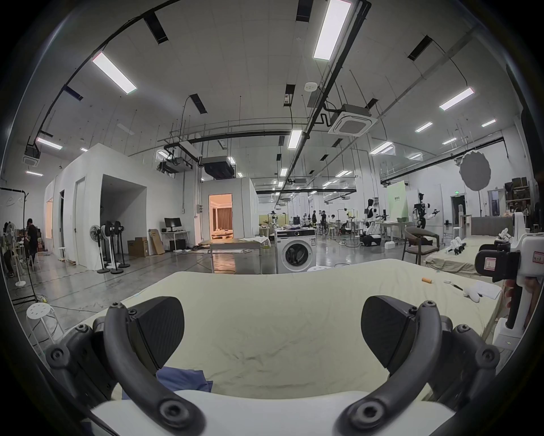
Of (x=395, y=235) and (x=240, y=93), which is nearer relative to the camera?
(x=240, y=93)

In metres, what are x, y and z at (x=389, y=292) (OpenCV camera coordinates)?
(0.622, 0.396, 0.649)

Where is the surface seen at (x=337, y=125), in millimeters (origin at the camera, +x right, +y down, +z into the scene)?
(1652, -2342, 3432)

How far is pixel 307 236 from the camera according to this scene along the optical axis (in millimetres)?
2343

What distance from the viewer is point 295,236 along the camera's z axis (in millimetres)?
2333

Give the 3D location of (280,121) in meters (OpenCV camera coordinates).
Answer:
(0.335, -4.132, 6.039)

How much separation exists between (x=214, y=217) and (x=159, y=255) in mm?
3373

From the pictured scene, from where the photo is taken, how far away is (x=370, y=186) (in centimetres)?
668.9

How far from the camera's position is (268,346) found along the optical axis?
1.387 feet

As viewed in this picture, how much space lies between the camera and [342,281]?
3.066 feet

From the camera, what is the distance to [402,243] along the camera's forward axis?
4316 millimetres

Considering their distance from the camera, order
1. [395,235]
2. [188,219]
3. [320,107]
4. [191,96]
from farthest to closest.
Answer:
[188,219] → [395,235] → [191,96] → [320,107]

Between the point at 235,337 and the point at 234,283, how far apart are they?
0.570 metres

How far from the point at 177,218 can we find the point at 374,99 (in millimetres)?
9078

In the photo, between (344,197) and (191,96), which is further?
(344,197)

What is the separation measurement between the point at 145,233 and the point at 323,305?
579.4 centimetres

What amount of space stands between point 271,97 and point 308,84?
10.941ft

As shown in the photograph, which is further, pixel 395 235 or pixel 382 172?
pixel 382 172

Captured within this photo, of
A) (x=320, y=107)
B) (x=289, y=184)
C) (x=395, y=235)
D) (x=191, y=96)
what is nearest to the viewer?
(x=320, y=107)

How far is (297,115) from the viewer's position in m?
5.767

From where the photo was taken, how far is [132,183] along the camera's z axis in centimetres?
369.7

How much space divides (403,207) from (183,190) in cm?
870.6

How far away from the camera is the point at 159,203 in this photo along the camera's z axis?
5.025m
